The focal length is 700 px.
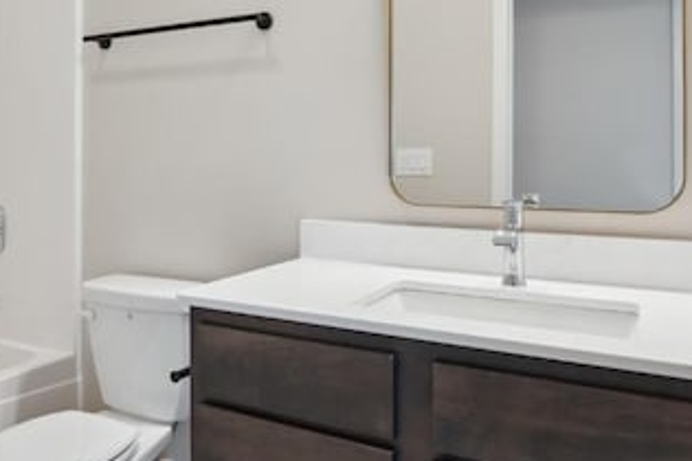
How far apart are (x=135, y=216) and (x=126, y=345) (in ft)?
1.47

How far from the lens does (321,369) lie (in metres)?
1.21

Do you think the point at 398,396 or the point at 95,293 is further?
the point at 95,293

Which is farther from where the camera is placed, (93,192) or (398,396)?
(93,192)

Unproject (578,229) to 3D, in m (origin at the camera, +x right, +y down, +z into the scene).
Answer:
(0.49, -0.01, 1.60)

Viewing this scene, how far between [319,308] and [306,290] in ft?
0.55

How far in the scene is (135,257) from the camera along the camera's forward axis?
6.91 ft

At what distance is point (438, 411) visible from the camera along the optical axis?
44.8 inches

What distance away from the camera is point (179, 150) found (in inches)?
79.2

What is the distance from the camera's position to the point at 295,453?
1.24 m

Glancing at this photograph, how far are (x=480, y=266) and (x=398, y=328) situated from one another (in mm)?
537

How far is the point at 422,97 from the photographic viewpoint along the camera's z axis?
5.58ft

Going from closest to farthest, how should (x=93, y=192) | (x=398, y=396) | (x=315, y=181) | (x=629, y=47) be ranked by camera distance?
(x=398, y=396) → (x=629, y=47) → (x=315, y=181) → (x=93, y=192)

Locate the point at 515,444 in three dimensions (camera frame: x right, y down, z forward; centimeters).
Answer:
(24, 30, 109)

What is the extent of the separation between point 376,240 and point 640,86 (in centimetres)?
65

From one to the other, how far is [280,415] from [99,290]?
83cm

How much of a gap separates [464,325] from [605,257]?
0.52m

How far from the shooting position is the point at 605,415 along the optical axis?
1.04 m

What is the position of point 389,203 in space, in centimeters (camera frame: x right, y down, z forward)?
(10, -7, 176)

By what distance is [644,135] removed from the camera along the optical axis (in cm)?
152

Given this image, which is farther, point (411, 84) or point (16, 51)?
point (16, 51)

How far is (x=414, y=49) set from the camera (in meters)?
1.69

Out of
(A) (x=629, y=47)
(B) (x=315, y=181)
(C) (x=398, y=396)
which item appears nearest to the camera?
(C) (x=398, y=396)
